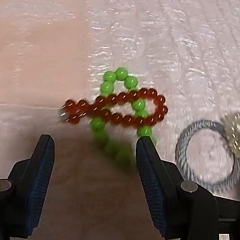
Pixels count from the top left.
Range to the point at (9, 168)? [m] 0.13 m.
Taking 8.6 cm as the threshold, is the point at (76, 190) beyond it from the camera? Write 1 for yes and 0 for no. 1
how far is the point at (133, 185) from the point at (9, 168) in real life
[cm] 8 cm.
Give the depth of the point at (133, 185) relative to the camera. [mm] 145 mm.
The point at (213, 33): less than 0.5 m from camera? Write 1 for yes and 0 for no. 1
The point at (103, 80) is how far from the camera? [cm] 17 cm.
